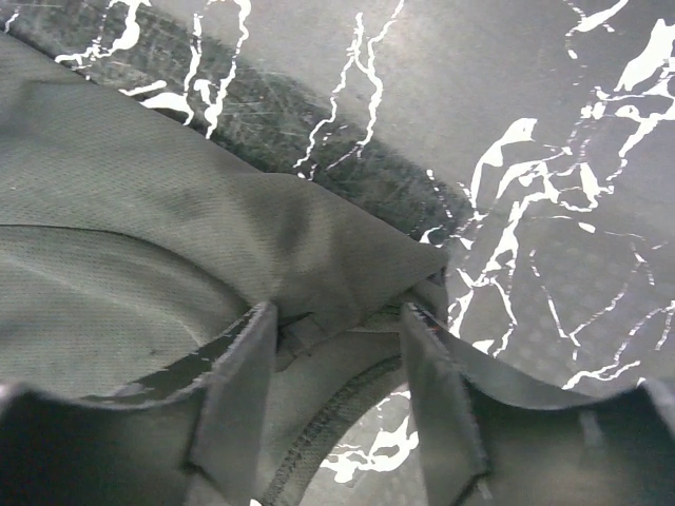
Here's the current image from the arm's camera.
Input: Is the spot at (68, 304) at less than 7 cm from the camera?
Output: No
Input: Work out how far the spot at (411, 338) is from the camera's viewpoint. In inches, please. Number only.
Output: 5
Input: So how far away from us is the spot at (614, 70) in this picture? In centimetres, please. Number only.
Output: 14
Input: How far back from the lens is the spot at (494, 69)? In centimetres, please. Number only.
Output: 14
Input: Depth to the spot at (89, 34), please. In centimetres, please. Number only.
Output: 13
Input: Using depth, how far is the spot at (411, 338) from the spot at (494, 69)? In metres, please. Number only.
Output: 0.10
